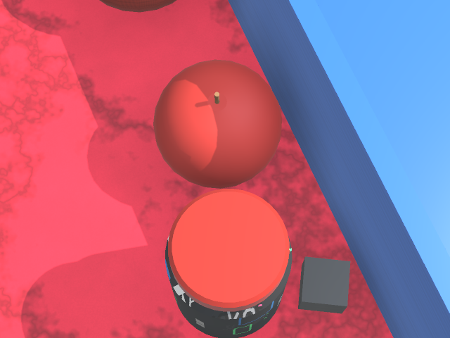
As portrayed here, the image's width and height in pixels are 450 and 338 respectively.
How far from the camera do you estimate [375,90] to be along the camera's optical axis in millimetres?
539

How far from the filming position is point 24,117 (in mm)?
537

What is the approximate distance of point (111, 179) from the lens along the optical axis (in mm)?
525

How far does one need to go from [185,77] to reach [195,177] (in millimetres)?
53

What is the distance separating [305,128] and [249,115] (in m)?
0.043

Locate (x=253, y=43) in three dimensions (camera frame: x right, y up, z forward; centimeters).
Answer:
(1.7, 7.5, 54.0)

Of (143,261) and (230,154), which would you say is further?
(143,261)

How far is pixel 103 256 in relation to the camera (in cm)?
51.1

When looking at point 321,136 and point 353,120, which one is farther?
point 321,136

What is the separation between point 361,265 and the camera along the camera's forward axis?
50.1 centimetres

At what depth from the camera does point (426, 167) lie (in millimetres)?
524

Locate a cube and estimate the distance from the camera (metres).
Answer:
(324, 285), 0.481 metres

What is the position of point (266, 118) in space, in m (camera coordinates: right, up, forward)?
(0.022, 0.027, 0.477)

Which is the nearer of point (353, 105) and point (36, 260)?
point (353, 105)

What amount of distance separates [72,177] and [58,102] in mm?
48

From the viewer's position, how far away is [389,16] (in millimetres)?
554

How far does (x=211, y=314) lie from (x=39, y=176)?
0.158m

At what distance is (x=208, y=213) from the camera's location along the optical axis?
1.376 feet
